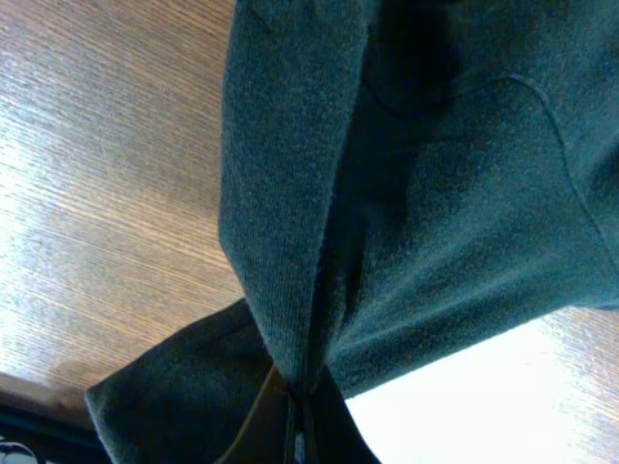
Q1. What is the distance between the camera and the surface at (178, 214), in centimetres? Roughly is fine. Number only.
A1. 21

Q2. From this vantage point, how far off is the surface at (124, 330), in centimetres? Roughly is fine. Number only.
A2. 23

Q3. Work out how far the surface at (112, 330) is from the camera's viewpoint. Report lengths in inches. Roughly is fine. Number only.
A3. 9

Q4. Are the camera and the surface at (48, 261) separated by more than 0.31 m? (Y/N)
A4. N

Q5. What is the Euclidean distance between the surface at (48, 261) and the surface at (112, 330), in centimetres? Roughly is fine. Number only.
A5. 5

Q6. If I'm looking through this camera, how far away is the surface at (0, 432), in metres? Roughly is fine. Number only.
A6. 0.24

